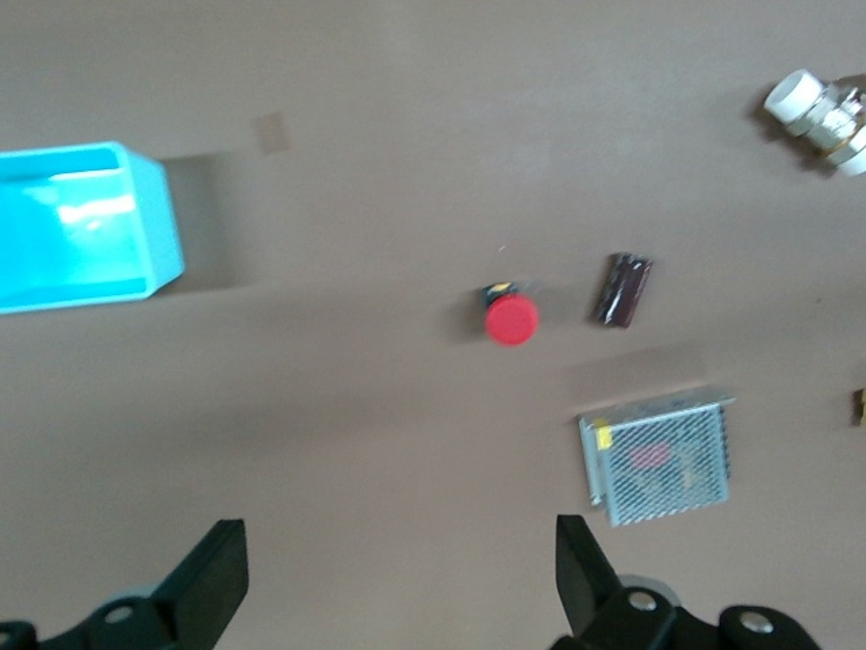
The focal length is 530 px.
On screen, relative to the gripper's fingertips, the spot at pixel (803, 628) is lower.
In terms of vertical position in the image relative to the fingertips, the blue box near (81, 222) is further up.
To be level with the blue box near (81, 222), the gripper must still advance 28.3 cm.
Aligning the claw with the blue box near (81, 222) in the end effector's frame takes 28.8 cm left and 12.8 cm up.
